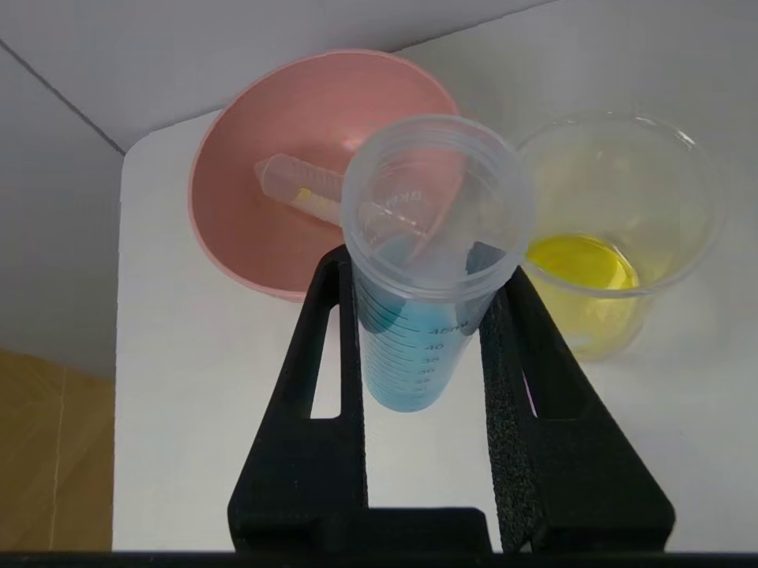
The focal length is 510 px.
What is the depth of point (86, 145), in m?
0.403
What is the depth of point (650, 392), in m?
0.260
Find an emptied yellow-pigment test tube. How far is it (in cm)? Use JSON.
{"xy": [302, 189], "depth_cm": 29.8}
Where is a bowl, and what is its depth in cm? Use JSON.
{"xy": [251, 197], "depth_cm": 31.2}
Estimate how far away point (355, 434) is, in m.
0.078
